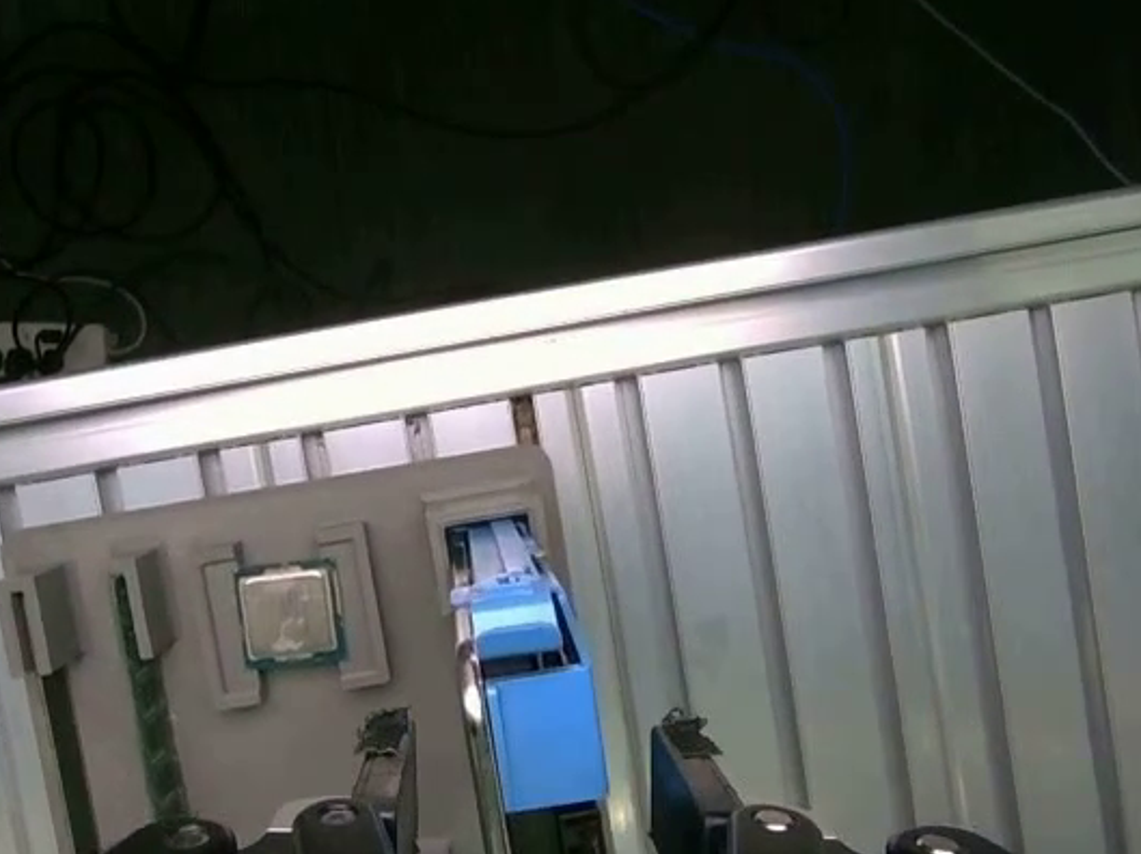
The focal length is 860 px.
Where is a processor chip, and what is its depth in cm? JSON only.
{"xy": [290, 617], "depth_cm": 30.4}
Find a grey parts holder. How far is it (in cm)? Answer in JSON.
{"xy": [266, 738], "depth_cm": 31.7}
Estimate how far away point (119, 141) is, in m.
1.132
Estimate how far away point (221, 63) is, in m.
1.123
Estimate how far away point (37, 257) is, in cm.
114.2
